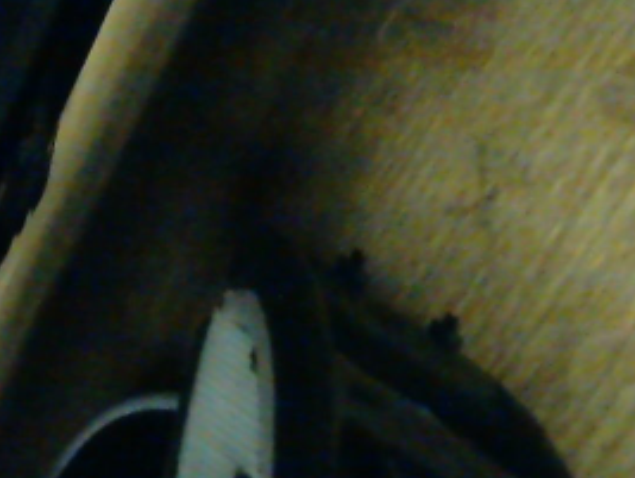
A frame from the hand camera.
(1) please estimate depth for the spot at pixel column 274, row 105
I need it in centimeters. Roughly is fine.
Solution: Approx. 15 cm
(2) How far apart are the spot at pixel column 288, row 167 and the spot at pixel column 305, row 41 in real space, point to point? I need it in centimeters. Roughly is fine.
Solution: Approx. 3 cm
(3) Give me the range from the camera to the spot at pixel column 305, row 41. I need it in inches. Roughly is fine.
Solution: Approx. 6 in
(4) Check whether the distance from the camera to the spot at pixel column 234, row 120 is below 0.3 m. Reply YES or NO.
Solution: YES
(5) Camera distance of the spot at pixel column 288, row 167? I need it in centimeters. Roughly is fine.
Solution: Approx. 13 cm
